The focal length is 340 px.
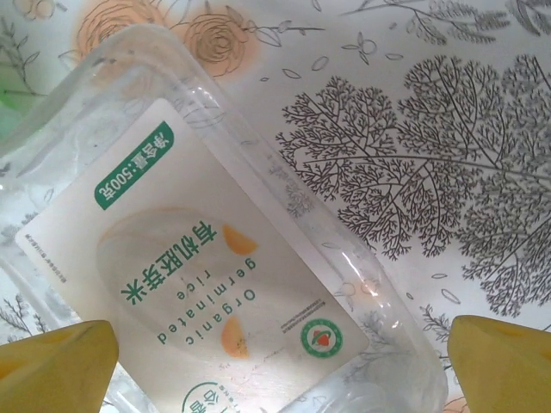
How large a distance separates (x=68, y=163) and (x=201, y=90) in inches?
2.69

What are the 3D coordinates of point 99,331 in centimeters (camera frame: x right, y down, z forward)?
(-4.6, 3.3, 8.6)

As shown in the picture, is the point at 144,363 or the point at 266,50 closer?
the point at 144,363

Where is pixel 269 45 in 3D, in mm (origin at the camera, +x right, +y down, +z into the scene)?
(-3, -66, 138)

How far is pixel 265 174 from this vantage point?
0.461ft

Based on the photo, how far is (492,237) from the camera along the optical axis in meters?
0.134

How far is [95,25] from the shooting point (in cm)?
14.4

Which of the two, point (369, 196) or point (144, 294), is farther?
point (369, 196)

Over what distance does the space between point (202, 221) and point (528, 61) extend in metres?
0.138

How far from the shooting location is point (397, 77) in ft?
0.439

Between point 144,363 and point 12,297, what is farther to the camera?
point 12,297

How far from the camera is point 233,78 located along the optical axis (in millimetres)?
140

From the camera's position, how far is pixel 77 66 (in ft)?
0.476

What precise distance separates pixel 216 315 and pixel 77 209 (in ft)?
0.162

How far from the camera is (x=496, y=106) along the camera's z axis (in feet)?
0.430

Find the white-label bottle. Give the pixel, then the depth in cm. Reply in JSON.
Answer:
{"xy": [198, 258], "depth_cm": 9.3}

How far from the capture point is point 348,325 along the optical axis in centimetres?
9.1

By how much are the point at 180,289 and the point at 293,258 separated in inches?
1.28
